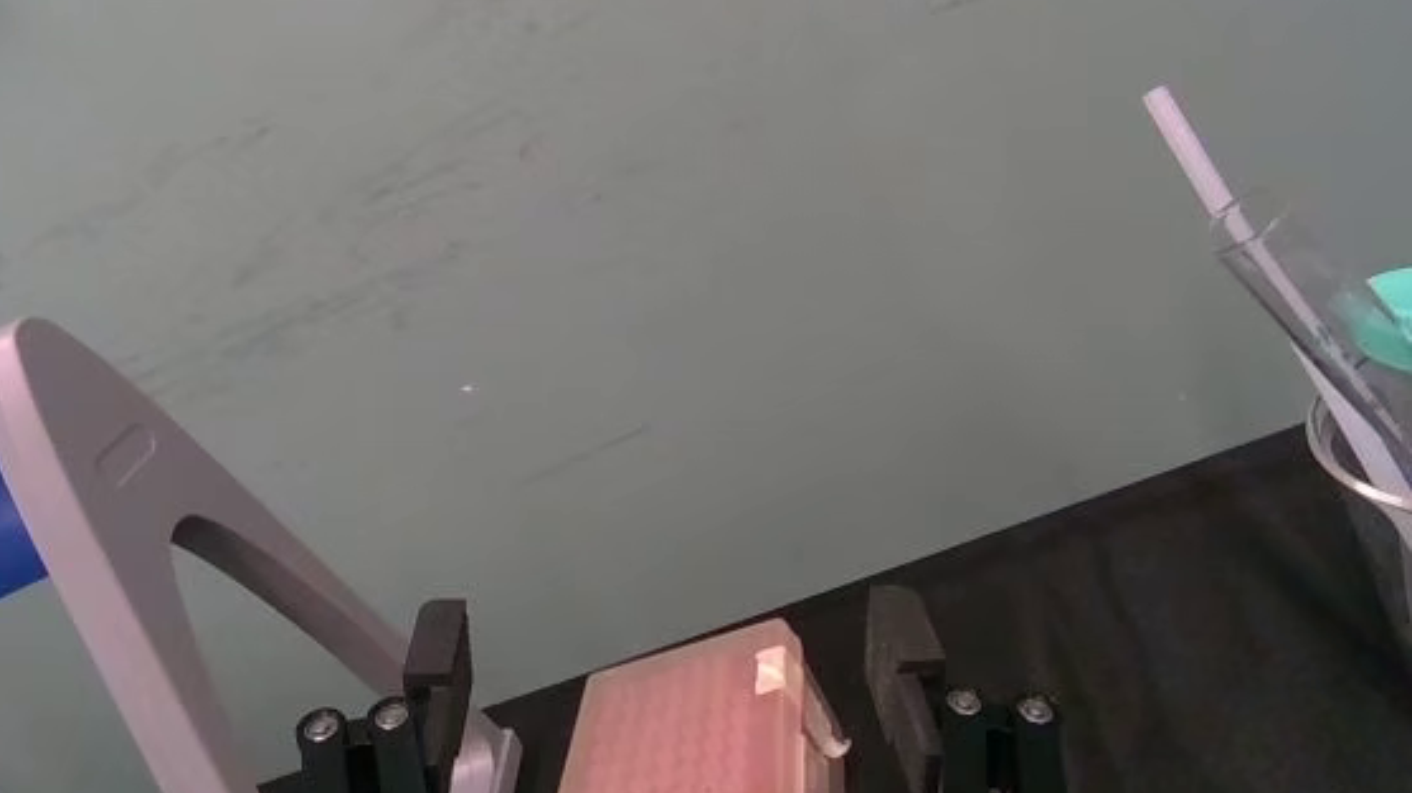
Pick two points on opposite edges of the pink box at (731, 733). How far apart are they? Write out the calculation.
Actual span ≈ 9.1 cm
Edge pixels: (573, 738), (837, 731)
Apparent span = √((837 − 573)² + (738 − 731)²) = 264 px
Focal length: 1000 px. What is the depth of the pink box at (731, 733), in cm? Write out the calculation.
Distance = focal length × actual span / apparent span = 1000 × 9.1 / 264 = 34.5 cm
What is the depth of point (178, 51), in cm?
66.7
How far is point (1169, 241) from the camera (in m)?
0.638
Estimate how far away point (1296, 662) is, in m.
0.301
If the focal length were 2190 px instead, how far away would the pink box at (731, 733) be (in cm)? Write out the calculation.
Distance = focal length × actual span / apparent span = 2190 × 9.1 / 264 = 75.5 cm
